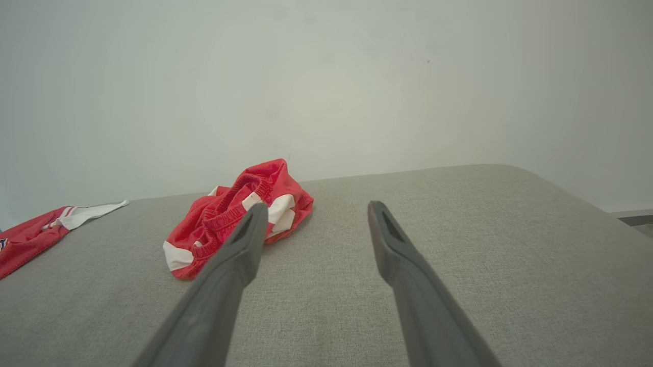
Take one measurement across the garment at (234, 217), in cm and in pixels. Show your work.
Real size ≈ 17.6 cm
Endpoints: (164, 251), (300, 186)
Apparent size = √((300 − 164)² + (251 − 186)²) = 151 px
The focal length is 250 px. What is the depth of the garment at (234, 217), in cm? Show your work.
Depth = focal length × real size ÷ apparent size = 250 × 17.6 ÷ 151 = 29.1 cm
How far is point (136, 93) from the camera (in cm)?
66.6
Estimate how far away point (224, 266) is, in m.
0.075
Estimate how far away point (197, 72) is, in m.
0.633
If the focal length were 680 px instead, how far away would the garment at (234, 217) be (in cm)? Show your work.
Depth = focal length × real size ÷ apparent size = 680 × 17.6 ÷ 151 = 79.3 cm
